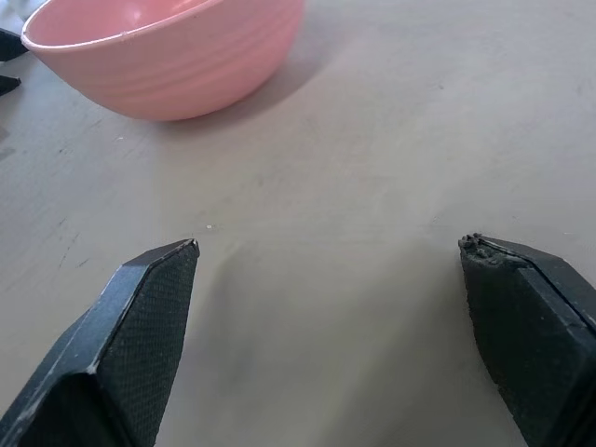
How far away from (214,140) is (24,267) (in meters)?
0.09

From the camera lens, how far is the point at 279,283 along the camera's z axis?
0.362 ft

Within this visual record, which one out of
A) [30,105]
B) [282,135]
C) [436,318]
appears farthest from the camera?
[30,105]

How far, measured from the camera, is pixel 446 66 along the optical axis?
0.16 meters

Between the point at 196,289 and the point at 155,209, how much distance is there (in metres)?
0.05

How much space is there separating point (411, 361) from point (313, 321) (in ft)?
0.09

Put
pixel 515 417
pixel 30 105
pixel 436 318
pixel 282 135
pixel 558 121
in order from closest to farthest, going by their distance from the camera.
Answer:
pixel 515 417
pixel 436 318
pixel 558 121
pixel 282 135
pixel 30 105

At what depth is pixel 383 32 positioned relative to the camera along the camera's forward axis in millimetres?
191

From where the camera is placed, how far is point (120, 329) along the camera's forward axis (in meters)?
0.06

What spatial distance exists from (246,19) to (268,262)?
93 millimetres

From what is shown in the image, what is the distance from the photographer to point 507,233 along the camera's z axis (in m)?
0.10

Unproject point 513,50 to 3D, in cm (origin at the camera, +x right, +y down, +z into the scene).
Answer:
(9.0, -7.0, 14.9)

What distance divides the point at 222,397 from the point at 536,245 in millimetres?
92

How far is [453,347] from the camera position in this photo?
0.09 meters

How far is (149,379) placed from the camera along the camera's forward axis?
0.225 ft

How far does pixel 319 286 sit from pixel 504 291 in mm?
48

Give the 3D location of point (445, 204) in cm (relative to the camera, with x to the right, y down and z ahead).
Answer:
(4.7, -0.6, 11.3)

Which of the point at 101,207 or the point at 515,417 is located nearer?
the point at 515,417

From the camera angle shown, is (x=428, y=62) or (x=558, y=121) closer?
(x=558, y=121)

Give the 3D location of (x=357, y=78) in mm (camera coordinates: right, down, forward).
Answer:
(29, -66, 169)

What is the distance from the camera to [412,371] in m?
0.09

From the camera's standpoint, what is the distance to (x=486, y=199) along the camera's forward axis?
111mm

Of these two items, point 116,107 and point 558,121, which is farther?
point 116,107
